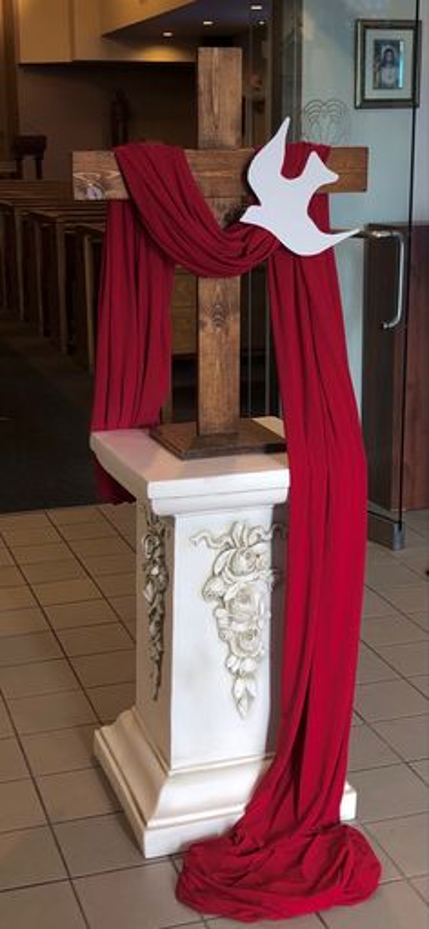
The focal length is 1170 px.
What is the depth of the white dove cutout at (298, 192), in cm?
209.4
